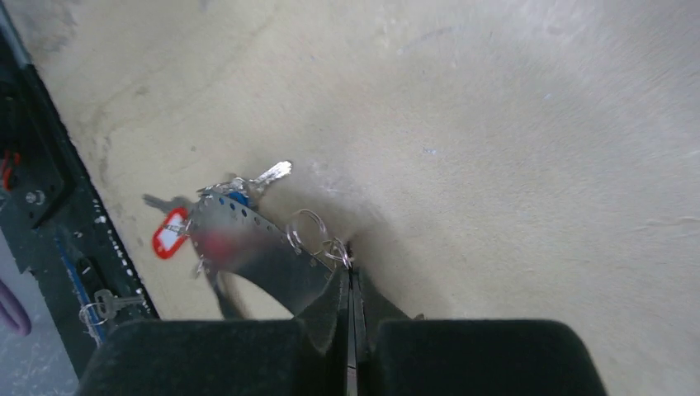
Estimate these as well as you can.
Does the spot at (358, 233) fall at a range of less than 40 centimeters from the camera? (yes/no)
yes
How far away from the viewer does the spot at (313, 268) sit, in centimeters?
20.4 centimeters
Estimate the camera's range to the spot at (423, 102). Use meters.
0.186 meters
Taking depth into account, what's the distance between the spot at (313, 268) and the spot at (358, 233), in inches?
1.3 inches
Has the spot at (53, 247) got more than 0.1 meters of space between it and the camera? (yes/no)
yes
